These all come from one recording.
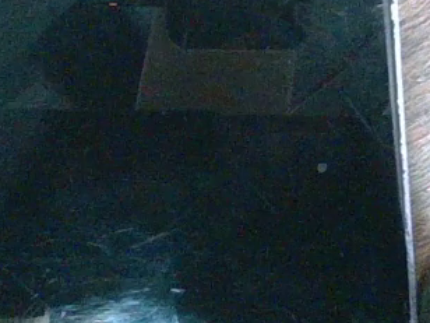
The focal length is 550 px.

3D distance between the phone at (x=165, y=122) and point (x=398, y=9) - 4.0 cm
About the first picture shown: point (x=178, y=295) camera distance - 9.2 cm
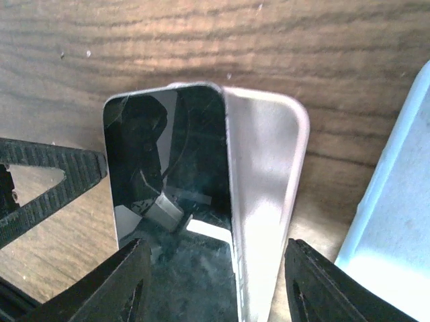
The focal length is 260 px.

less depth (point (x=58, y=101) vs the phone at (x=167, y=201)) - The phone at (x=167, y=201)
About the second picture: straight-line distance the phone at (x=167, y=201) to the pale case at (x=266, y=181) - 4.8 cm
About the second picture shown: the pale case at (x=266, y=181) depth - 12.1 cm
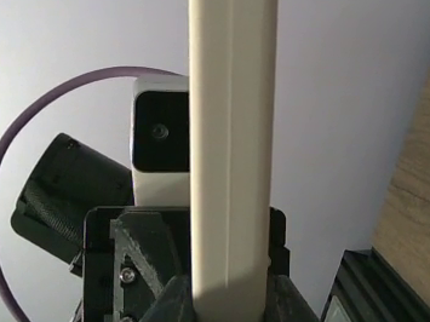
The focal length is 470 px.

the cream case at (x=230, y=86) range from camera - 6.8 cm
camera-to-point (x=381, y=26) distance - 62.8 cm
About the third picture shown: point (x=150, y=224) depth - 20.7 cm
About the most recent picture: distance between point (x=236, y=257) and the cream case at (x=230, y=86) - 2.7 cm
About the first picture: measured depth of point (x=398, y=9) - 8.3 cm
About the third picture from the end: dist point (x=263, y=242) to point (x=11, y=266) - 4.2 cm
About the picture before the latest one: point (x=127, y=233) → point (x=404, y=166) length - 13.1 cm
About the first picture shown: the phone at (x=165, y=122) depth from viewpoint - 8.3 cm
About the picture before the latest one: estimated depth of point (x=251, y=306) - 13.8 cm
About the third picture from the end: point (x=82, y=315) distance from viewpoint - 9.3 cm
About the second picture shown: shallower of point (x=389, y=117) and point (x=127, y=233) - Point (x=389, y=117)
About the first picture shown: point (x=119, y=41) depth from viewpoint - 7.9 cm
